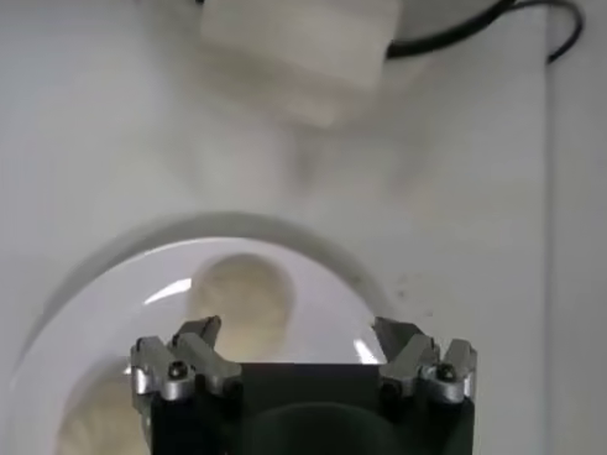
distance from camera to the baozi seen at column 242, row 301?
Answer: Looks like 31.7 centimeters.
camera to the spot at pixel column 101, row 147 longer than camera to the spot at pixel column 453, row 67? Yes or no?
Answer: no
From where the camera sits, does the spot at pixel column 543, row 203 lie nearer than the spot at pixel column 16, row 390? Yes or no?
Answer: no
